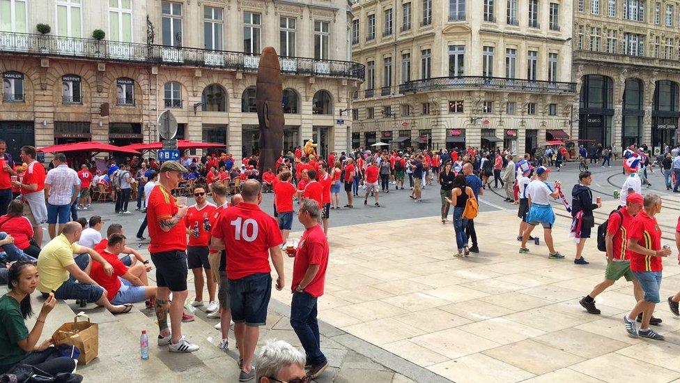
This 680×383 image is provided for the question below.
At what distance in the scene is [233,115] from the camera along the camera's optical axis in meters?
38.2

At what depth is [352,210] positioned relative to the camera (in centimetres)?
2061

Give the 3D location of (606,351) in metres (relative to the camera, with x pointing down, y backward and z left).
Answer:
(1.82, -6.89, -3.04)

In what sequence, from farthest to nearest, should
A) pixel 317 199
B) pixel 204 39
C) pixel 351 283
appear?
pixel 204 39
pixel 317 199
pixel 351 283

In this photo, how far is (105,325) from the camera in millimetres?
7363

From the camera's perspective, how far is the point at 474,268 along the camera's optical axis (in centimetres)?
1123

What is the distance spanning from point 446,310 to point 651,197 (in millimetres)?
3023

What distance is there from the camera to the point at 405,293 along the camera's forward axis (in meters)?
9.45

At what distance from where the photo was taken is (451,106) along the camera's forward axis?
169 ft

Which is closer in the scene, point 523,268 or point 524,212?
point 523,268

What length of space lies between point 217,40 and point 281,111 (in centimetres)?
1300

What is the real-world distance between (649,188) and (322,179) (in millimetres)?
20684

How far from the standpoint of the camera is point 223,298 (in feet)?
22.6

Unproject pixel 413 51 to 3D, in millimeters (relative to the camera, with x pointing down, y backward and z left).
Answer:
(-12534, -54312, -6612)

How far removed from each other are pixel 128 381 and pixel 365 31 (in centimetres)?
5802

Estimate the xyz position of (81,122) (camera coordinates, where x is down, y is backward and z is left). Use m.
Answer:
(-3.78, -33.12, 14.16)

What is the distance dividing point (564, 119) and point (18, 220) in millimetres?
53884

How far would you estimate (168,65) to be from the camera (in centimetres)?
3531

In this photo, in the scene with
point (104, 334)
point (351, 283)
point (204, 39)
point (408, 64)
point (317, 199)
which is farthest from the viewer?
point (408, 64)

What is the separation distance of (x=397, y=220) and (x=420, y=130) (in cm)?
3693

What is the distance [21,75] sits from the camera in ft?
103

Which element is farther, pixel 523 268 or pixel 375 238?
pixel 375 238

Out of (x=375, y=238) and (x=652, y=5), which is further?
(x=652, y=5)
